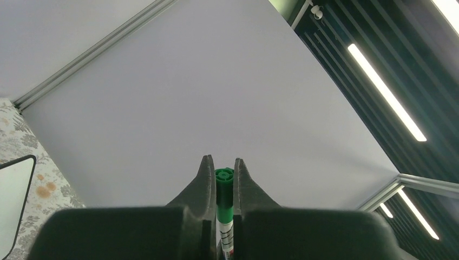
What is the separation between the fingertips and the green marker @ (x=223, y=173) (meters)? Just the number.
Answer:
0.04
